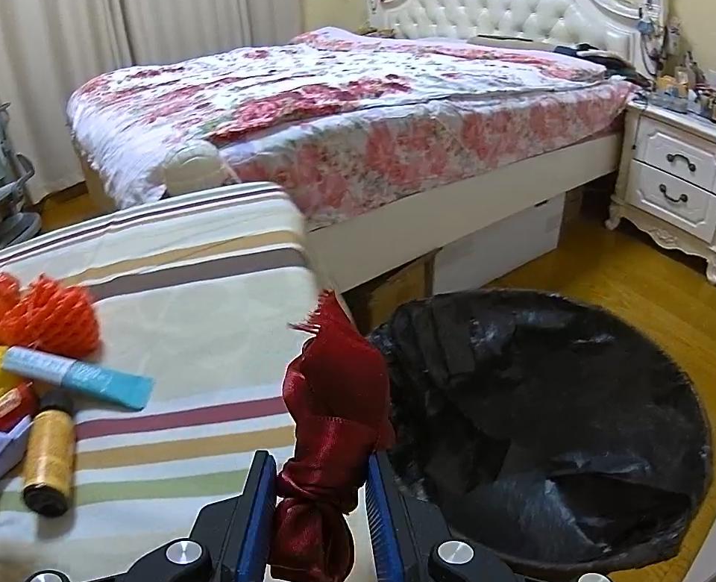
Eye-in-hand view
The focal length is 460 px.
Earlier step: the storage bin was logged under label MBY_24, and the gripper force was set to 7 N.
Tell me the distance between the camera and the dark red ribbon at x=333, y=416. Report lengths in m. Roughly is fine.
0.12
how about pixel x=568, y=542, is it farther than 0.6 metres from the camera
No.
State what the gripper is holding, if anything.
A knotted dark red piece of fabric.
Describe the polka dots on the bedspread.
No polka dots; it has a floral pattern.
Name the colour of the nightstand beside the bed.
The nightstand is white.
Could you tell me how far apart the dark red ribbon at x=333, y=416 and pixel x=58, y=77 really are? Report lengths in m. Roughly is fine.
2.97
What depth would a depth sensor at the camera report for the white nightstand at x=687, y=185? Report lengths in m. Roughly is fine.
1.35
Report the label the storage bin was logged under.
MBY_24
